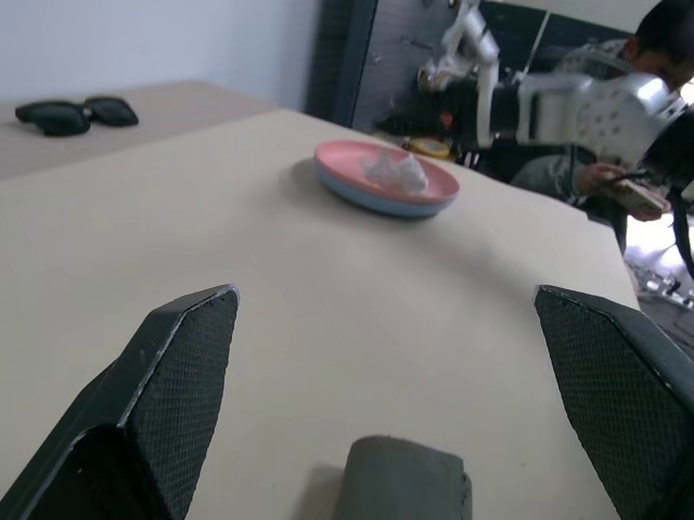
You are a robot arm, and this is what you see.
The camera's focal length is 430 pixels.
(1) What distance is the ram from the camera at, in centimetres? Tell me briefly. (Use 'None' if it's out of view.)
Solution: None
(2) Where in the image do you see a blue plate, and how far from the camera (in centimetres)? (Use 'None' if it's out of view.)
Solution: 369,202, 47 cm
